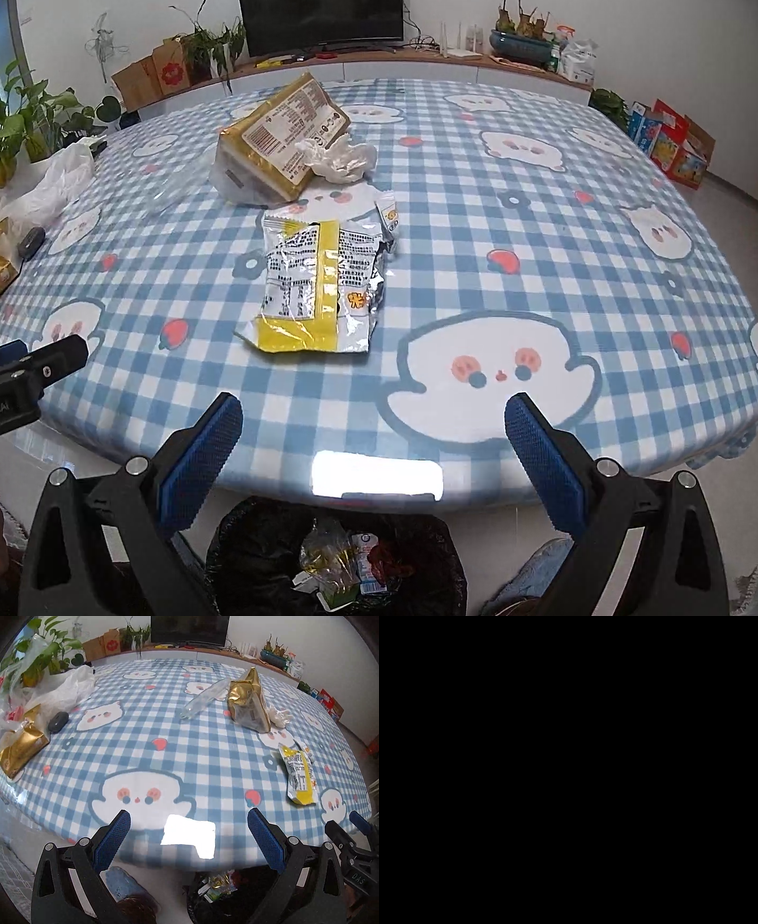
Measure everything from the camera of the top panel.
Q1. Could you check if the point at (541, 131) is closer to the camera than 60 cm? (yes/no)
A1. yes

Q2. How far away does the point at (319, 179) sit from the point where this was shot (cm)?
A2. 28 cm

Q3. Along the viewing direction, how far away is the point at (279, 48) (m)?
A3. 1.12 m

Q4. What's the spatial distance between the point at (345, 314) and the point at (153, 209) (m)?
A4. 0.26 m

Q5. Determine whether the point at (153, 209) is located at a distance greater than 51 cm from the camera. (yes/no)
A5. no

